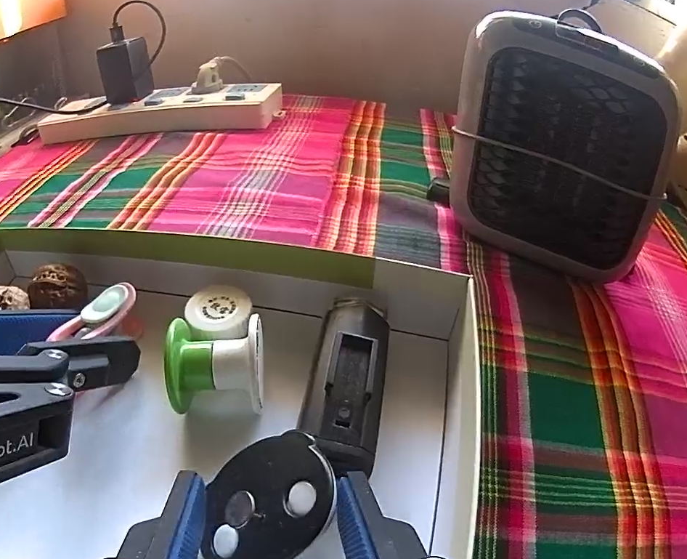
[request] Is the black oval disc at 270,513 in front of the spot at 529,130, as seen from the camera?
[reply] Yes.
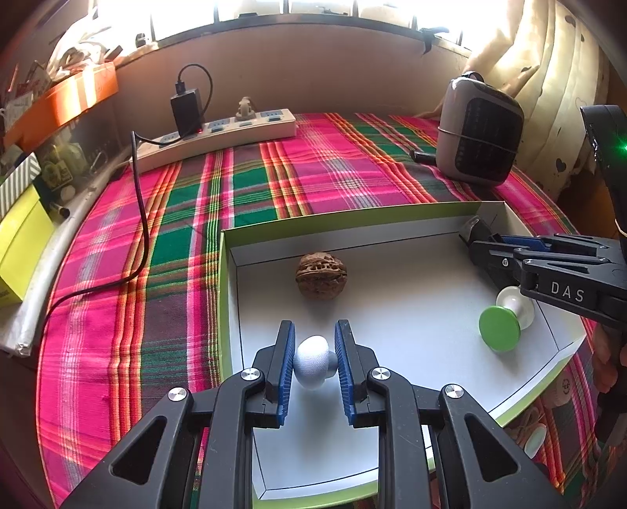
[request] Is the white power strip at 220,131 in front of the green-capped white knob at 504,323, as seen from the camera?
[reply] No.
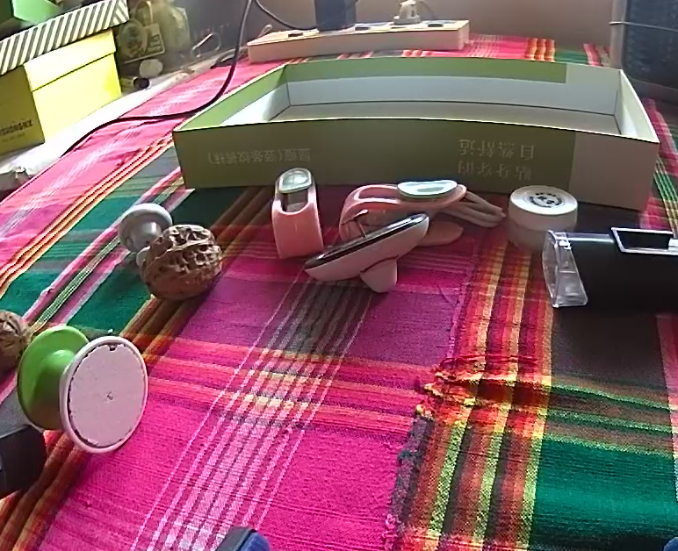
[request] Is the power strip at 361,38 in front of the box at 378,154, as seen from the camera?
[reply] No.
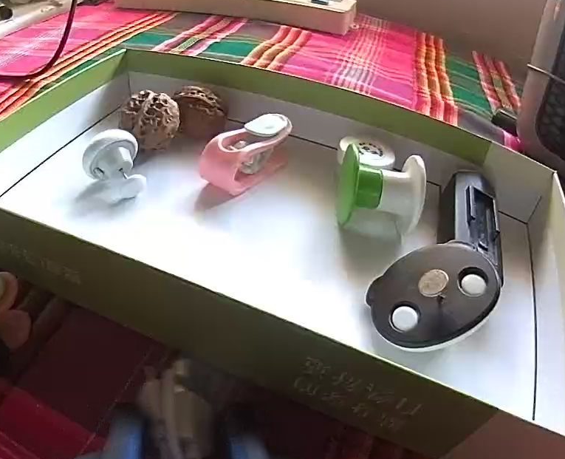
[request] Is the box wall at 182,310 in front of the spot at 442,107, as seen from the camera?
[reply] Yes.
